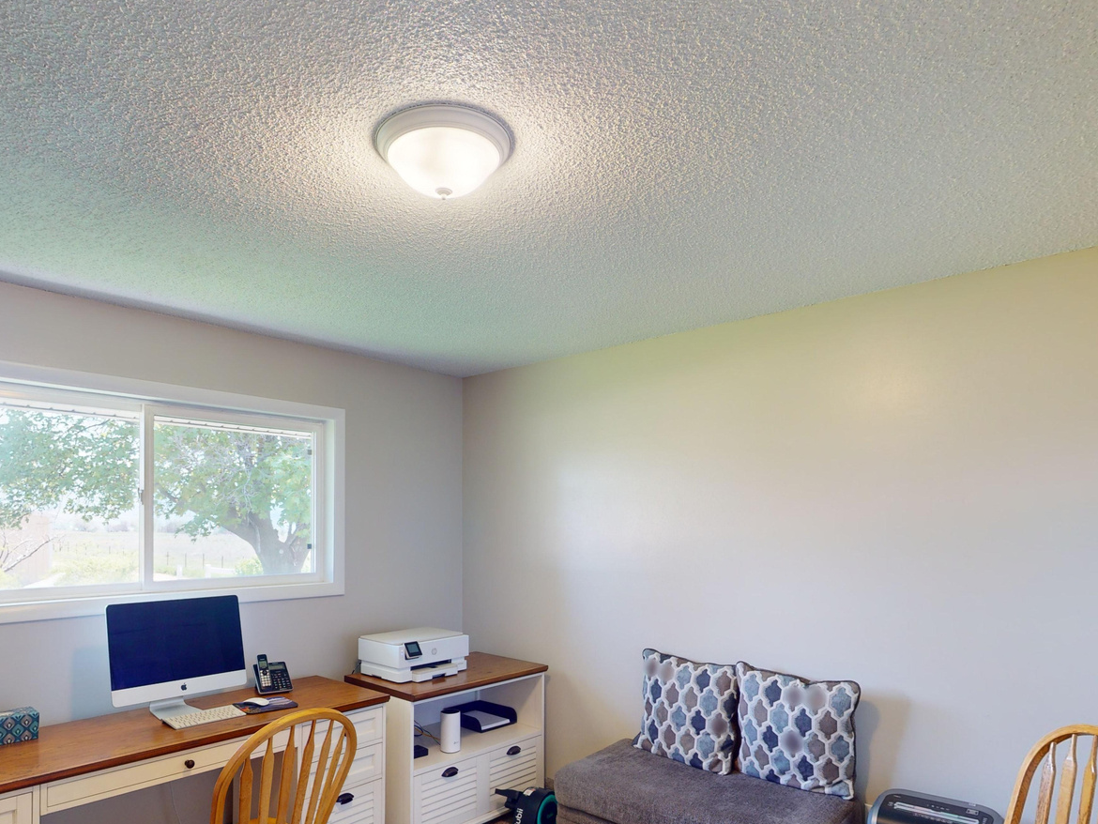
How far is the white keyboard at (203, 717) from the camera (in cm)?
279.5
